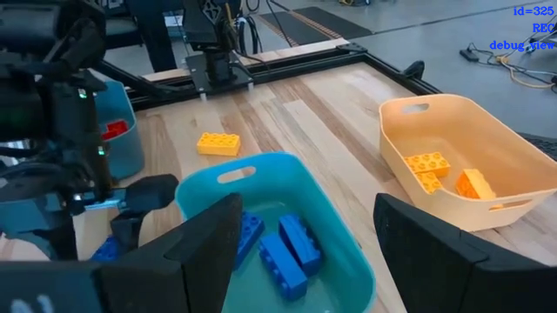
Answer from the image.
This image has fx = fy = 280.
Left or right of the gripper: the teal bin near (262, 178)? left
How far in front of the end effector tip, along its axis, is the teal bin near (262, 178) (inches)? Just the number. 8.9
